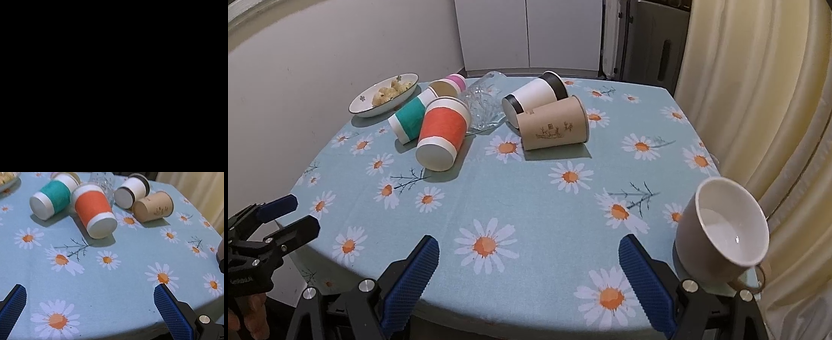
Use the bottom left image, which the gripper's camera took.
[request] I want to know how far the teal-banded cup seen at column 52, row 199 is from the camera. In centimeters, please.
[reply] 28.1 centimeters
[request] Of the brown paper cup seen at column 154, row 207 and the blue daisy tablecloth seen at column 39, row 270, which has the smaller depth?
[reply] The blue daisy tablecloth
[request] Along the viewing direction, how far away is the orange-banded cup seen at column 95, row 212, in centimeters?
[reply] 26.1 centimeters
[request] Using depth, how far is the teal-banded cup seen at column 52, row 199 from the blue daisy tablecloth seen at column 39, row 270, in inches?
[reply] 5.2 inches
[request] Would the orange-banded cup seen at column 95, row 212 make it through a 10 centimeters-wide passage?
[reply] Yes
